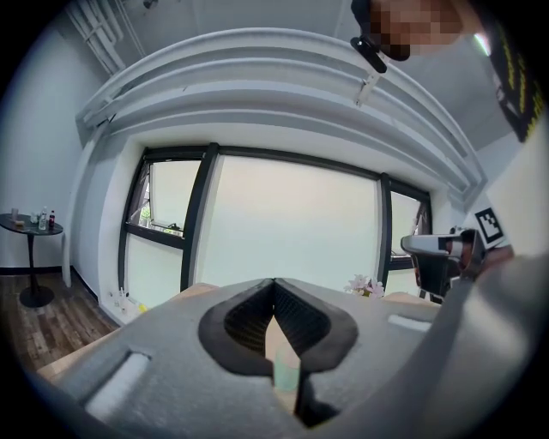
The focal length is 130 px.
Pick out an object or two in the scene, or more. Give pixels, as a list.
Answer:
- cup (286,370)

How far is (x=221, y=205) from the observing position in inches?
40.72

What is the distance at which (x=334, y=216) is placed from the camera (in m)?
1.060

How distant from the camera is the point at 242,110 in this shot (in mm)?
791

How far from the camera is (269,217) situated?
103.4 centimetres

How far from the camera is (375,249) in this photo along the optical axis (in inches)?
40.87

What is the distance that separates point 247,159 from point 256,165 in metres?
0.116

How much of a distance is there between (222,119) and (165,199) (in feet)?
3.137

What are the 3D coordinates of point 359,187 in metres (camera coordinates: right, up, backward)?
(0.818, 0.301, -1.115)

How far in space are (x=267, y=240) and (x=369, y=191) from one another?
109.6 cm

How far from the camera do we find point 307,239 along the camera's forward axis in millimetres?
1022

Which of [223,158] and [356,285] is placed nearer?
[356,285]

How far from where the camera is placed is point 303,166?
1.114 metres

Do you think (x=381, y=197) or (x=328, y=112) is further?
(x=381, y=197)

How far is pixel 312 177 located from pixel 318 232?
1.620 feet

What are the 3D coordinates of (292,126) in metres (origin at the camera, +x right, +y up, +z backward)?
(0.112, 0.627, -0.773)

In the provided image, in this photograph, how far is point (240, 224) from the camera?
1.017 meters

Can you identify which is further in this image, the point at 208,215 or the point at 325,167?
the point at 325,167
